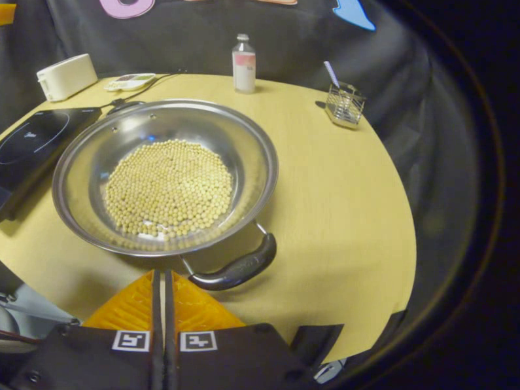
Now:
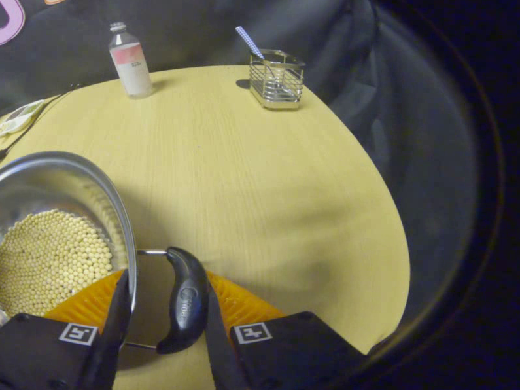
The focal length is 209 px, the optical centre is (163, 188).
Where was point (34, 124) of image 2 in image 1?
[149, 88]
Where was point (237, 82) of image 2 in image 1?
[316, 102]
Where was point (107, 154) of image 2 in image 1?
hidden
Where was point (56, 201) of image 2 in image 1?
[195, 136]
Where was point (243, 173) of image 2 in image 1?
[316, 155]
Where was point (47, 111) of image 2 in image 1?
[160, 83]
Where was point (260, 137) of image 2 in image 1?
[327, 139]
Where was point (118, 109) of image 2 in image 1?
[228, 97]
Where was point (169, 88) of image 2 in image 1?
[266, 93]
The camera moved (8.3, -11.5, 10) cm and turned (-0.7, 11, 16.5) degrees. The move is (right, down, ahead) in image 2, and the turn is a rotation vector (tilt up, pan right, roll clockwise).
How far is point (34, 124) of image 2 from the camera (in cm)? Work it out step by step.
Match in image 1: (149, 88)
Lens distortion: too large to triangulate
Depth ~ 43.8 cm
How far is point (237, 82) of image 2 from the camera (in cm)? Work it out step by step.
Match in image 1: (316, 102)
Lens distortion: too large to triangulate
Depth ~ 38.6 cm
